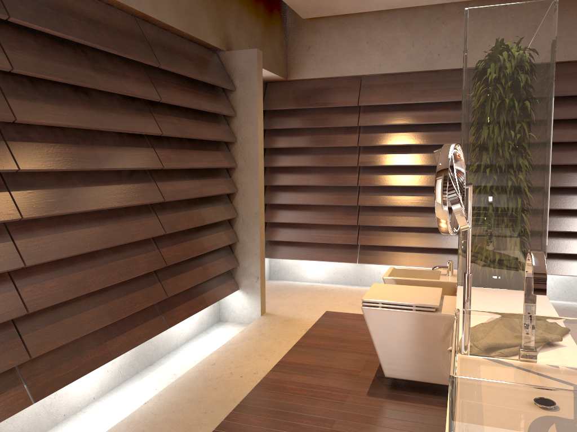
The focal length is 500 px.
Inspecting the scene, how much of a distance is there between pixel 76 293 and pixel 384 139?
324 centimetres

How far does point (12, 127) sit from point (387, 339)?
1.95 meters

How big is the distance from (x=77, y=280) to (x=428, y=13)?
12.4ft

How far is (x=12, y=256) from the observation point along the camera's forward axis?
6.36 feet

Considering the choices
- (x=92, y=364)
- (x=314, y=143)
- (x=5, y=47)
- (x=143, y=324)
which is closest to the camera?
(x=5, y=47)

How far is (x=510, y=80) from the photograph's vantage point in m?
2.08

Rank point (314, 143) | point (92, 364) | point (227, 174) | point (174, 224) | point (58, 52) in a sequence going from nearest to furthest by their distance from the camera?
point (58, 52) < point (92, 364) < point (174, 224) < point (227, 174) < point (314, 143)

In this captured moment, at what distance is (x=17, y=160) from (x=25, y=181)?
136 millimetres

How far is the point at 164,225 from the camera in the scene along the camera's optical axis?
2911mm

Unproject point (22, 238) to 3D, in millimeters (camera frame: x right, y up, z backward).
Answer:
(-1076, -90, -2019)

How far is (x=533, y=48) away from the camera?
2.04 meters

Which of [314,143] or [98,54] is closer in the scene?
[98,54]

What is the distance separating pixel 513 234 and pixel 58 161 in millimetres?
1968

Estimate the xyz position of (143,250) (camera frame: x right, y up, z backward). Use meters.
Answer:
(-0.81, -0.19, -2.79)

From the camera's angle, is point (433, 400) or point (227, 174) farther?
point (227, 174)

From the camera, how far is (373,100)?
15.3 ft

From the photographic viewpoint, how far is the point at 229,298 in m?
3.91

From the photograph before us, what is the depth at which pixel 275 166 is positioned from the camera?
198 inches

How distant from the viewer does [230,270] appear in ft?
12.7

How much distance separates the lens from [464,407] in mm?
813

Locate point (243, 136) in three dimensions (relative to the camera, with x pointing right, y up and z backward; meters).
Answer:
(-0.34, 0.60, -3.74)

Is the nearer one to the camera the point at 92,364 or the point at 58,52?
the point at 58,52

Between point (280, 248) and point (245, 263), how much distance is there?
135 cm
